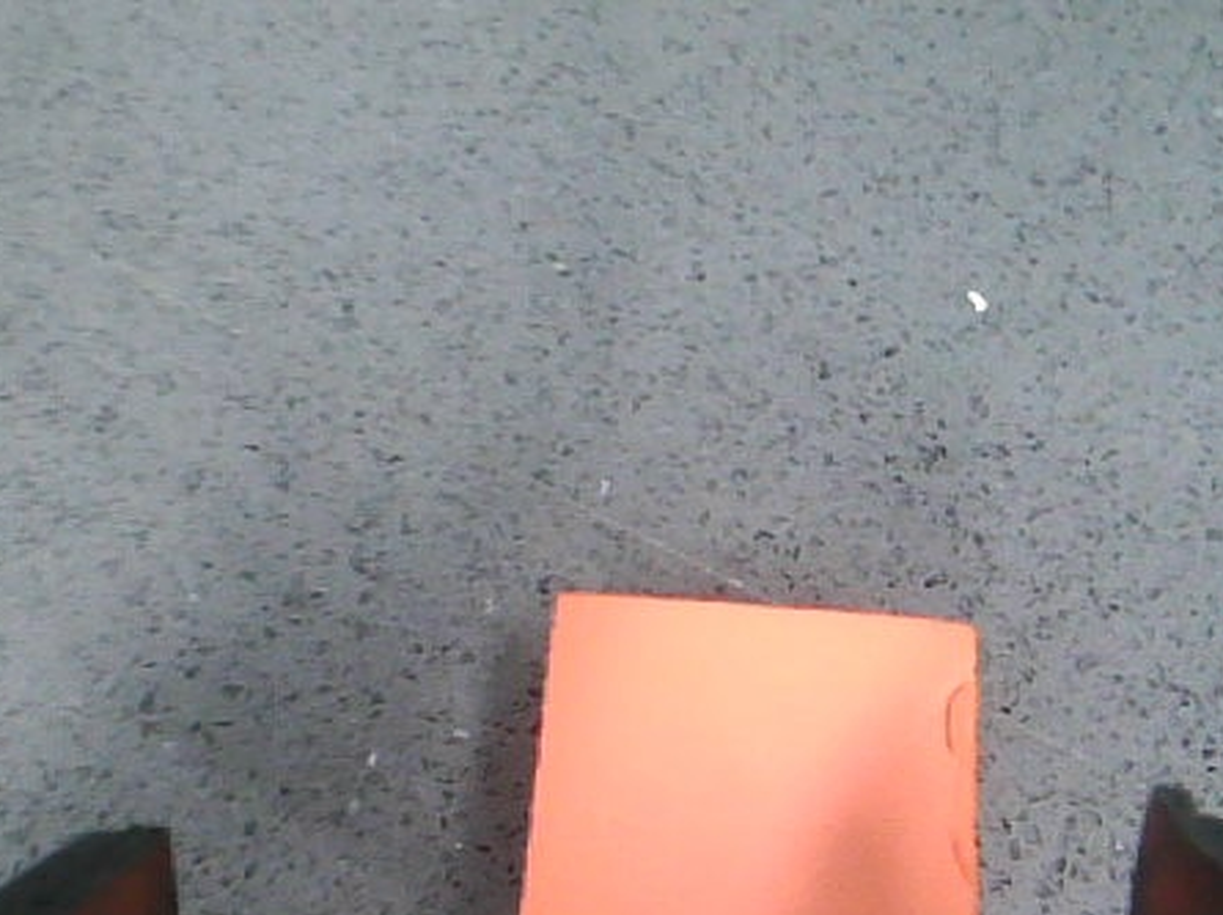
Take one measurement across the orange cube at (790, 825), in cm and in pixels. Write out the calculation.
Physical size ≈ 6.0 cm
Opposite edges: (534, 806), (973, 839)
Apparent size = √((973 - 534)² + (839 - 806)²) = 440 px
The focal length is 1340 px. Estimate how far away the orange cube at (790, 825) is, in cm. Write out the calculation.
Depth = focal length · physical size / apparent size = 1340 · 6.0 / 440 = 18.3 cm
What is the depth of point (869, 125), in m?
0.29
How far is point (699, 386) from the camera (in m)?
0.27
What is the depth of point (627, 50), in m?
0.30
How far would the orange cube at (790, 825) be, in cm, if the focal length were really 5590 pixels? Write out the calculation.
Depth = focal length · physical size / apparent size = 5590 · 6.0 / 440 = 76.2 cm
